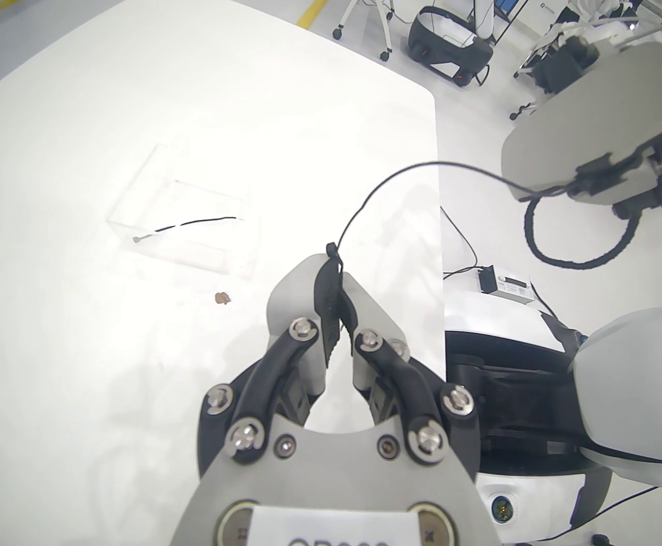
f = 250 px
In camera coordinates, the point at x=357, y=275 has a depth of two hundred eighty-three millimetres.
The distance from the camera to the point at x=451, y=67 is two thousand thirty-nine millimetres.
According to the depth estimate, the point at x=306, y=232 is two hundred eighty-four millimetres from the camera.
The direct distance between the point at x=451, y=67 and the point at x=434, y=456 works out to two thousand eight hundred seventy-four millimetres.
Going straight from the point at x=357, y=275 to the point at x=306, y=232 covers seventy-six millimetres.
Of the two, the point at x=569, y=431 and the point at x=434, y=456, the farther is the point at x=569, y=431.
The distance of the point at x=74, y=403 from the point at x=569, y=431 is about nine hundred twenty-two millimetres.
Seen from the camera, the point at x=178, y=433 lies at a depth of one hundred seventy-eight millimetres.
